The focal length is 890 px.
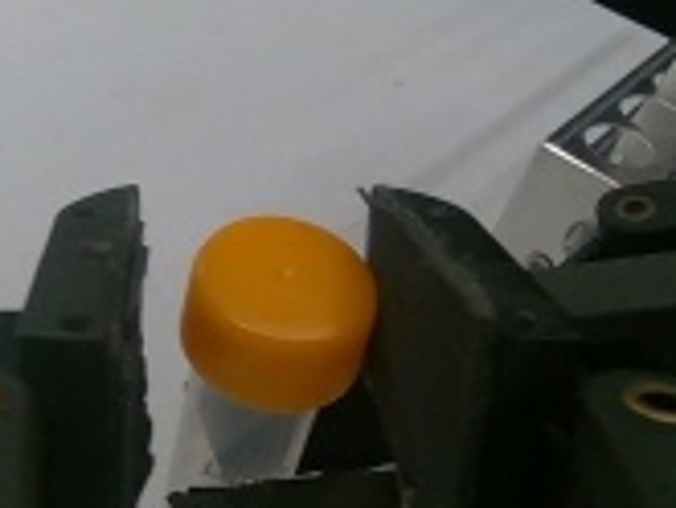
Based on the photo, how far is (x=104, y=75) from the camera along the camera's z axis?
350 millimetres

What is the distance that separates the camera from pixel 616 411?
0.238 ft

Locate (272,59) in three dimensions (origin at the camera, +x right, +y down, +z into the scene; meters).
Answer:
(-0.029, -0.085, 0.388)

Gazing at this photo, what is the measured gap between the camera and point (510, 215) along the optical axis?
10.69 inches

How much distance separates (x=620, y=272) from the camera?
0.428 feet

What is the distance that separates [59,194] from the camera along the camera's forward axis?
0.972 feet

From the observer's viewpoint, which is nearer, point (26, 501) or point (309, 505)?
point (26, 501)

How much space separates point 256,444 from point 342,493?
1.3 centimetres

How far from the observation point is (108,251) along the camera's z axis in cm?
8.8

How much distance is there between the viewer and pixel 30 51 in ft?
1.146

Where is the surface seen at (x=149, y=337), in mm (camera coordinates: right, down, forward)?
(-57, 25, 264)

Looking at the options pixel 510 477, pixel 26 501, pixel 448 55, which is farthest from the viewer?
pixel 448 55

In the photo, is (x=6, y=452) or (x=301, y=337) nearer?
(x=6, y=452)

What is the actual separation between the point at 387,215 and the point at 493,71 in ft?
1.114

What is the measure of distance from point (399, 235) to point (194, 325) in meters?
0.023

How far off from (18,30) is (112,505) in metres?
0.325

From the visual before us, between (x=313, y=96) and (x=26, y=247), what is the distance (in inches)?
5.84

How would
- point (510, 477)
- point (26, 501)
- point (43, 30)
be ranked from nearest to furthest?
1. point (26, 501)
2. point (510, 477)
3. point (43, 30)

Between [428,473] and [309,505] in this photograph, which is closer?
[428,473]

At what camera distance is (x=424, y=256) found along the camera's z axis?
8.9 centimetres

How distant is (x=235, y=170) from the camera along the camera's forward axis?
12.99 inches

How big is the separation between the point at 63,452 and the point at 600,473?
1.68 inches

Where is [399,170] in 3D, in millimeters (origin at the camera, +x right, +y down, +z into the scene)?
(22, -32, 354)
